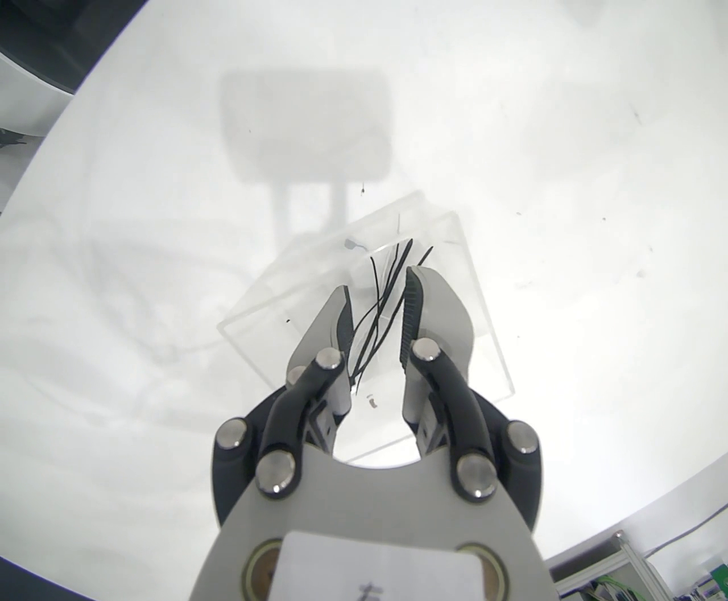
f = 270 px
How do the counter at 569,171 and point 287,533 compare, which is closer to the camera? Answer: Point 287,533
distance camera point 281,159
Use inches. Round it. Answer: 4 in
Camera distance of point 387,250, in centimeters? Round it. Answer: 14 cm
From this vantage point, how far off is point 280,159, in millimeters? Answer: 114 mm
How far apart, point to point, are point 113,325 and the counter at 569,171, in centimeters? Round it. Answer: 25 cm
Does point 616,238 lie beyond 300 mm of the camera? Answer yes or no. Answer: No
